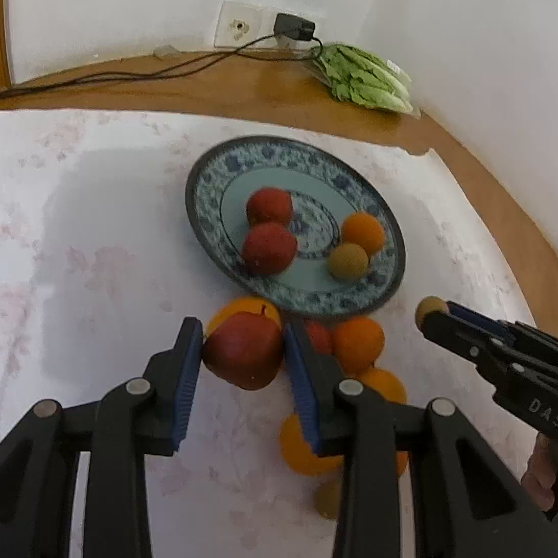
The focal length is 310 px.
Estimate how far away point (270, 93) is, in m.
0.391
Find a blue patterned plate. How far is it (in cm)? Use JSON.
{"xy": [325, 189], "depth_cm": 26.3}
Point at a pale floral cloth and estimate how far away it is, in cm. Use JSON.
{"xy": [53, 263], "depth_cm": 16.7}
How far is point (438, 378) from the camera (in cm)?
18.2
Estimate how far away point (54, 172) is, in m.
0.210
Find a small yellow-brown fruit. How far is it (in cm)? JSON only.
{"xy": [348, 263], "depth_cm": 19.6}
